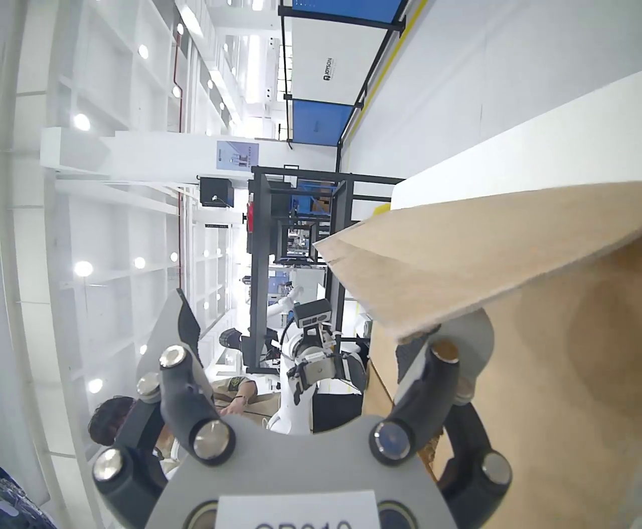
From where this photo was taken, how far away is the surface at [484, 354]? Reply in plain English.
I'd say 7.5 centimeters.

What's the distance to the surface at [490, 459] from the camera position? Reply in plain English.
It's 6.2 centimeters away.

Measured from the camera, is the surface at [302, 339] farther than the surface at [253, 108]?
No

Please determine whether the surface at [195, 457] is closer to the camera than the surface at [351, 54].
Yes

distance camera the surface at [370, 426]
Reply in plain English.
It's 6.3 centimeters away.

How far apart, point to point, are the surface at [351, 54] and the surface at [195, 457]? Reply in plain English.
Around 330.1 centimeters, point to point.

